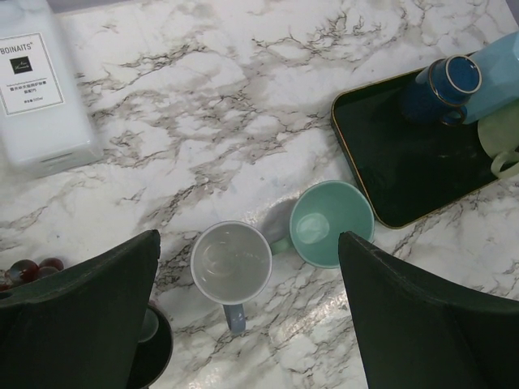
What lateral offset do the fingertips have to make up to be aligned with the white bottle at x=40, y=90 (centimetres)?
left: 19.7 centimetres
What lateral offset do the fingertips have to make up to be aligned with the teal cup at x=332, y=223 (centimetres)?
right: 8.9 centimetres
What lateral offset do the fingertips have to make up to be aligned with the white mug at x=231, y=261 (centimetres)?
left: 2.5 centimetres
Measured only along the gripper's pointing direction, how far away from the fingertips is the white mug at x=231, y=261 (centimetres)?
around 8.0 centimetres
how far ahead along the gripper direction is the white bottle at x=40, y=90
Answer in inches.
around 7.1 inches
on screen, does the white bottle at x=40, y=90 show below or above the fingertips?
above
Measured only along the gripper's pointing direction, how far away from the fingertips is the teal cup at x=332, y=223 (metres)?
around 0.136 metres
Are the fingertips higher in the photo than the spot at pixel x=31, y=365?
yes
